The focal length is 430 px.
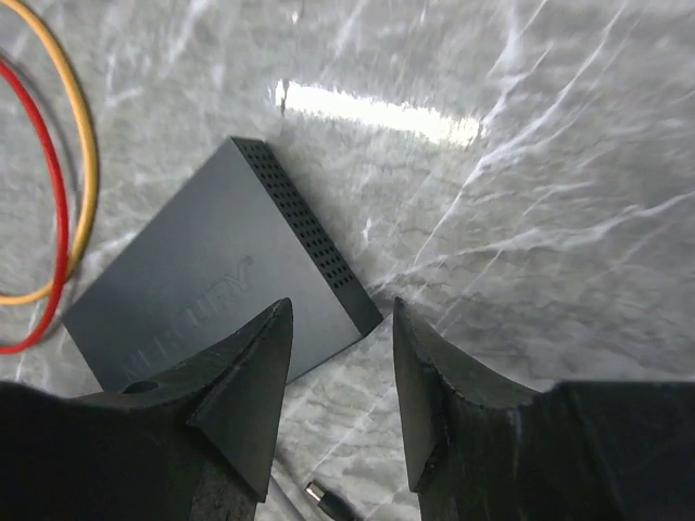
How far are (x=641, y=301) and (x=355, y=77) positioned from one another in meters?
0.14

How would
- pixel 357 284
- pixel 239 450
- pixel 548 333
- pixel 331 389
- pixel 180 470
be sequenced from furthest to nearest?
pixel 331 389 → pixel 357 284 → pixel 548 333 → pixel 239 450 → pixel 180 470

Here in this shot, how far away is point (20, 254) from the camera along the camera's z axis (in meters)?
0.29

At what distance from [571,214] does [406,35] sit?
9.3cm

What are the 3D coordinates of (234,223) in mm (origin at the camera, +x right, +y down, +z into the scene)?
(-52, -15, 182)

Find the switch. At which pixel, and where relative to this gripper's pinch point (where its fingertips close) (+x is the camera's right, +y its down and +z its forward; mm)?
(234, 255), offset (-47, -20, 36)

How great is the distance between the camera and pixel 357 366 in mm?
200

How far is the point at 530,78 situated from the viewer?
15.2cm

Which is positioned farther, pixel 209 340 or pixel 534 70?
pixel 209 340

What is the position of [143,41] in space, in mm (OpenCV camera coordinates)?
(-108, -110, 215)

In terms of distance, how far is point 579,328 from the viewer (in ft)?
0.53

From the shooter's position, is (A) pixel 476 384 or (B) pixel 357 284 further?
(B) pixel 357 284

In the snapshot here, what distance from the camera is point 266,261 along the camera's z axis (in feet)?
0.59

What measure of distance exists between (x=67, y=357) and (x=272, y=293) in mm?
196

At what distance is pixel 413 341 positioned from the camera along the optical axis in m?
0.10

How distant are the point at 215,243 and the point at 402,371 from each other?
0.11 m

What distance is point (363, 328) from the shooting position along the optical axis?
17.1cm

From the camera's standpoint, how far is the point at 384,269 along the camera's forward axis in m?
0.19
